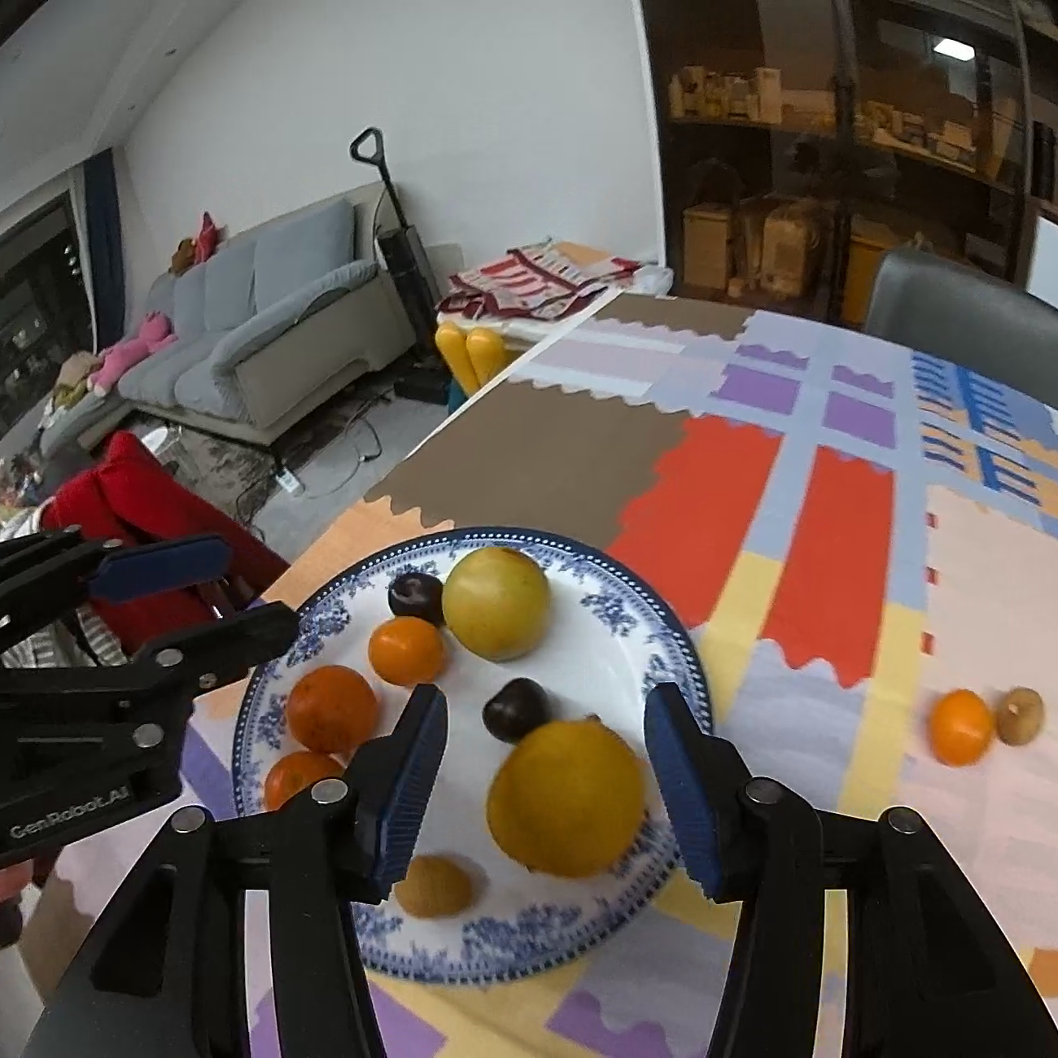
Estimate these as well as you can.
For the yellow-green fruit at (496, 603), the width is 4.7 centimetres.
A straight line from the patchwork cloth at (823, 504) to the large yellow-orange fruit at (568, 798) would be 23.8 centimetres long.
Of the pair the yellow-green fruit at (496, 603) and the brown kiwi at (434, 885), the one farther out is the yellow-green fruit.
Looking at the blue-and-white plate at (618, 603) and the large yellow-orange fruit at (568, 798), the camera sits closer to the large yellow-orange fruit.
In camera coordinates, the patchwork cloth at (823, 504) has a depth of 27.6 centimetres.
